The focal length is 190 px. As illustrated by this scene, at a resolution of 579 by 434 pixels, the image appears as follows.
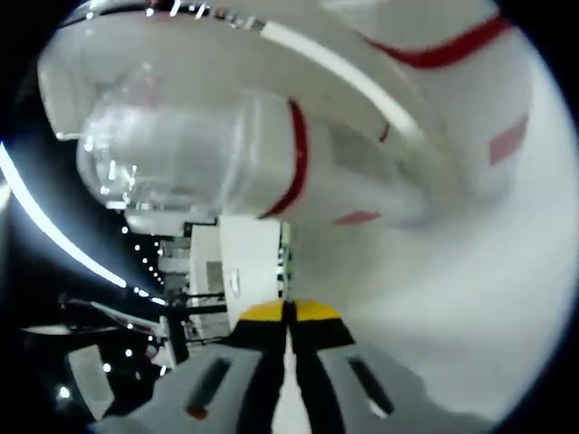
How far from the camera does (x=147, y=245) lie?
13.315 feet

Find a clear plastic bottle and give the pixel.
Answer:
(190, 163)

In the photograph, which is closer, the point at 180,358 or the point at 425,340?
the point at 425,340

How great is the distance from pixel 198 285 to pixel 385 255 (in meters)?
1.805

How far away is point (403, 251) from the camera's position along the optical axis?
0.311ft

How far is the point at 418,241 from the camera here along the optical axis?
87mm

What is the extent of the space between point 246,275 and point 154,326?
0.376 meters

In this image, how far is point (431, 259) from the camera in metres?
0.079

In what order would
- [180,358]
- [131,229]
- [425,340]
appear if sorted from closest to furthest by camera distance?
[425,340] < [180,358] < [131,229]

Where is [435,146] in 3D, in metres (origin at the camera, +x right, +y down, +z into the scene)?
(0.081, -0.039, 0.077)

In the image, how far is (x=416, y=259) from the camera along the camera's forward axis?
0.284 ft

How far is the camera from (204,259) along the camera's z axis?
1.681m

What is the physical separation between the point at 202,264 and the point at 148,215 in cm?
291.8

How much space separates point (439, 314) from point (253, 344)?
0.095m

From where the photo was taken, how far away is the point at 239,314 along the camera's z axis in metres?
0.357

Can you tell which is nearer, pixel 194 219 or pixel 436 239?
pixel 436 239

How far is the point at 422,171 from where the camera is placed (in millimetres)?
86

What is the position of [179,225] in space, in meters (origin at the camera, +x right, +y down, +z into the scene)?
(-2.573, 0.236, 3.877)
